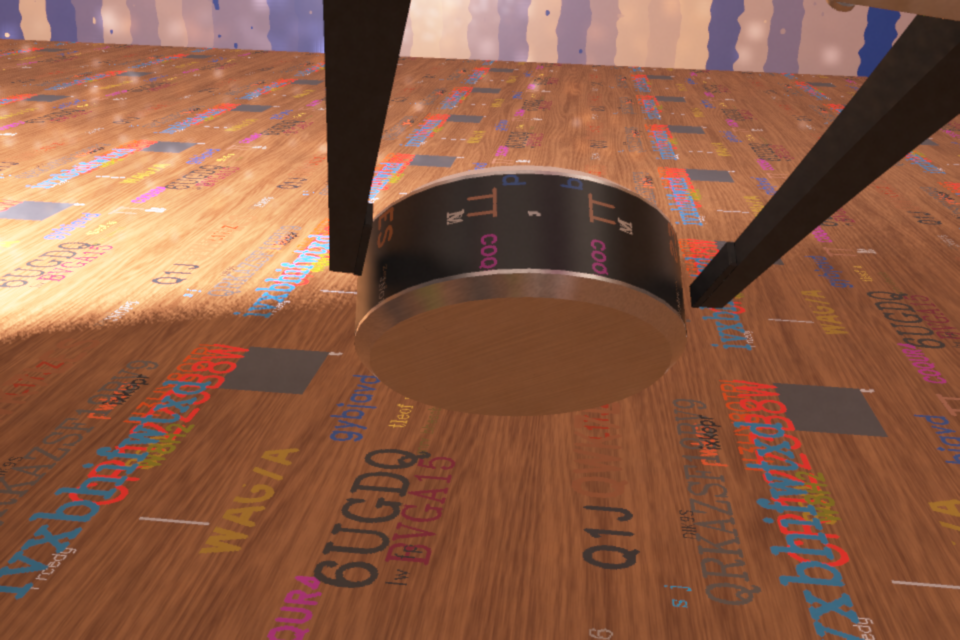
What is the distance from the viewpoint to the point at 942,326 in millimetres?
727

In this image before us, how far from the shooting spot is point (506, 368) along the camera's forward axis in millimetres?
267

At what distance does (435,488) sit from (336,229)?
276mm

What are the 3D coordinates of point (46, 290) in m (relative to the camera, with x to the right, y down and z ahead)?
(-0.310, -0.021, 0.738)

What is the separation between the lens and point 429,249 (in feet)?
0.778

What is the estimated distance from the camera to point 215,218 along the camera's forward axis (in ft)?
3.085

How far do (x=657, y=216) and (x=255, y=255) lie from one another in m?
0.626

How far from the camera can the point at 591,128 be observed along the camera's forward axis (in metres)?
1.477

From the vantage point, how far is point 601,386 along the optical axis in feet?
0.912

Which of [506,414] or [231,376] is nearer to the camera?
[506,414]

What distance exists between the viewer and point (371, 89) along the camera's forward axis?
0.184 m

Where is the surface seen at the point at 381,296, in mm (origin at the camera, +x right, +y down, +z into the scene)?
(-23, -6, 244)

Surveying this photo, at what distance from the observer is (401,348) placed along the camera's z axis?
0.255 metres

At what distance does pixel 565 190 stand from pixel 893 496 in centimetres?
33.3

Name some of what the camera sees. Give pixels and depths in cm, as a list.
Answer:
- can [520, 293]: 22.9 cm

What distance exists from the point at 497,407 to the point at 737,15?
2.117 meters

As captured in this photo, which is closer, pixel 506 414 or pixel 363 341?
pixel 363 341

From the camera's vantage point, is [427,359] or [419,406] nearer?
[427,359]
